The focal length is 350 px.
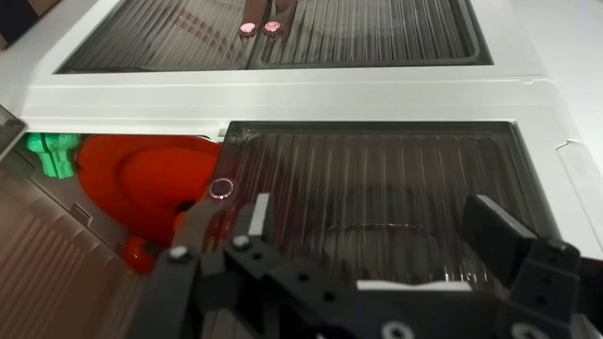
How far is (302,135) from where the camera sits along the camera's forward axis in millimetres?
253

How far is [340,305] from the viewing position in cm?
8.2

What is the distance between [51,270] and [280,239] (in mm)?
346

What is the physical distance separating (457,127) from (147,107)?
246 millimetres

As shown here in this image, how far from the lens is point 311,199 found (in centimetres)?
22.0

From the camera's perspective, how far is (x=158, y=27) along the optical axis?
1.269 feet

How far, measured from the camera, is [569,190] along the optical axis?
192 millimetres

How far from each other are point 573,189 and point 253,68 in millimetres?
251

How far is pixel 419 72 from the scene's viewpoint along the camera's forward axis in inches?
10.78

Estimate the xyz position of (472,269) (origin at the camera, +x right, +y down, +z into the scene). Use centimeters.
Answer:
(8.9, 5.2, 18.3)

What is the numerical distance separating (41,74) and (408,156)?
0.36m

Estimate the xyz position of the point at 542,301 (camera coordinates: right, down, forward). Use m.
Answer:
(0.058, 0.032, 0.084)

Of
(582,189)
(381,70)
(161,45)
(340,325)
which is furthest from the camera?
(161,45)

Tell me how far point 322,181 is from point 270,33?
18.7 cm

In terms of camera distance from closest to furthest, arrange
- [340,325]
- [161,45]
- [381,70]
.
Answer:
[340,325], [381,70], [161,45]

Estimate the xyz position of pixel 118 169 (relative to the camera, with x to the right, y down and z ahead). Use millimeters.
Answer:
(-204, -1, 381)

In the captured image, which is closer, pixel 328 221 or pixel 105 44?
pixel 328 221

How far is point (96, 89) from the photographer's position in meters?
0.32

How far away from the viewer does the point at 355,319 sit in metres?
0.08

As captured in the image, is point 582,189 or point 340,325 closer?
point 340,325

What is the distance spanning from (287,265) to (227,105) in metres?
0.21

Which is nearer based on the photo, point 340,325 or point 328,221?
point 340,325

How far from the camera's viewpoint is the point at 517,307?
80 mm
